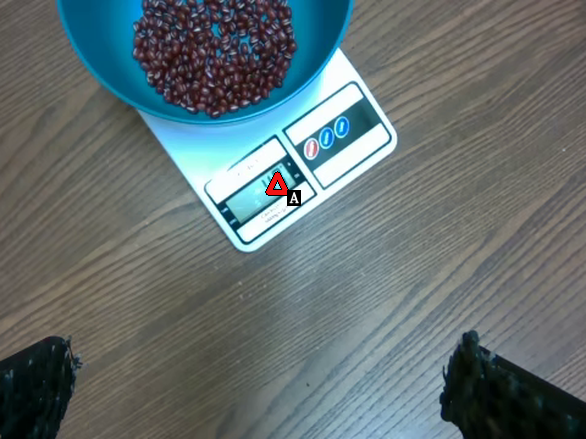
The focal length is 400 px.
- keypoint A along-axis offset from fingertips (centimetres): 21.3
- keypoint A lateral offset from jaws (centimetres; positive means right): +0.9
